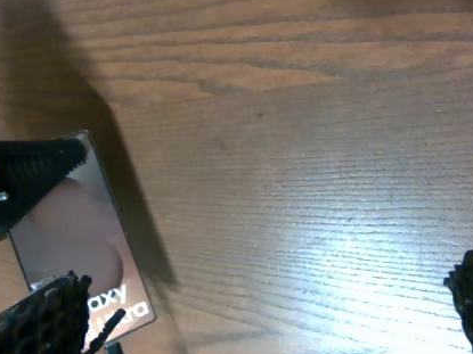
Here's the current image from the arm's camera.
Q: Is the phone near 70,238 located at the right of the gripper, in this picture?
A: nope
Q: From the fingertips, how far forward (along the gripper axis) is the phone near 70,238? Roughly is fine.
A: about 17cm
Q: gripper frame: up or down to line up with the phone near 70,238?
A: down
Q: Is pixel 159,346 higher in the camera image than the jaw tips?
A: nope
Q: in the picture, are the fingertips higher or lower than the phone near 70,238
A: lower
